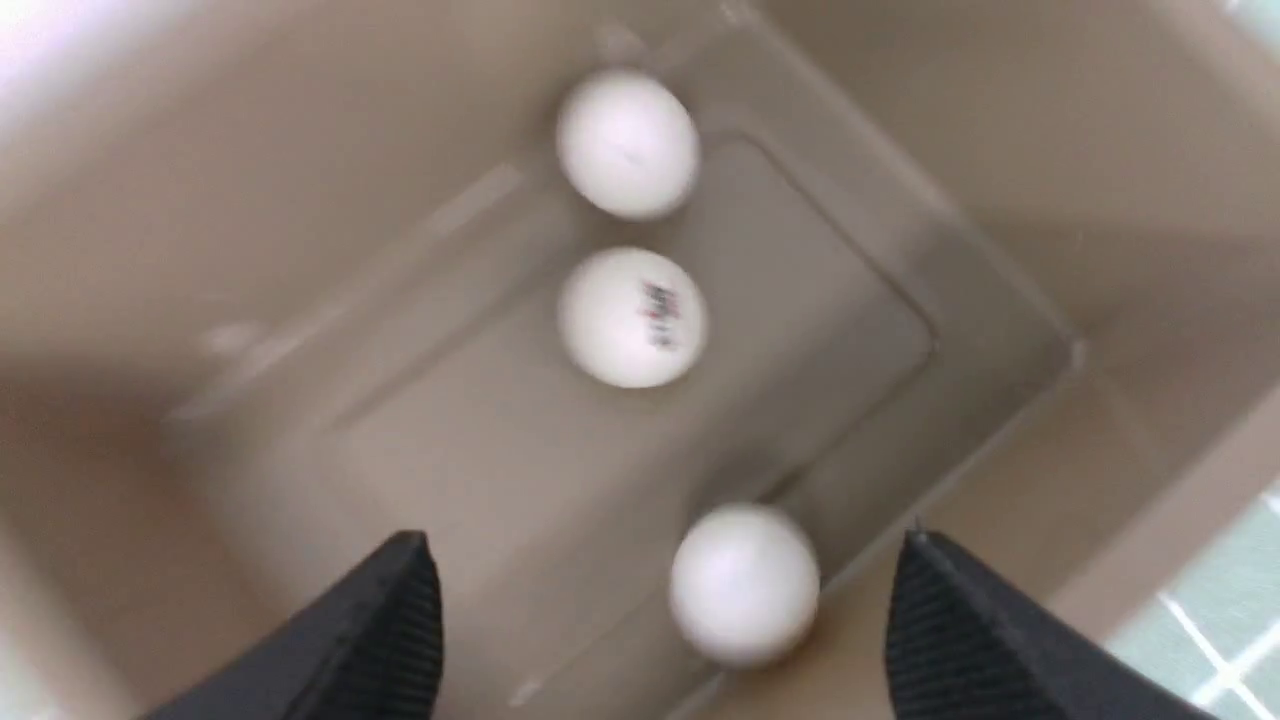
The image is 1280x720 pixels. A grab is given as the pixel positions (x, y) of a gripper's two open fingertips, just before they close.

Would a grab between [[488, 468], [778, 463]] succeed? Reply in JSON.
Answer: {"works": false, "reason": "misses"}

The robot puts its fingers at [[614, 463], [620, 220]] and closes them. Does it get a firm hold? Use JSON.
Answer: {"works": false, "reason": "blocked"}

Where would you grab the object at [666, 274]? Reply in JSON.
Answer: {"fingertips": [[528, 333], [737, 341]]}

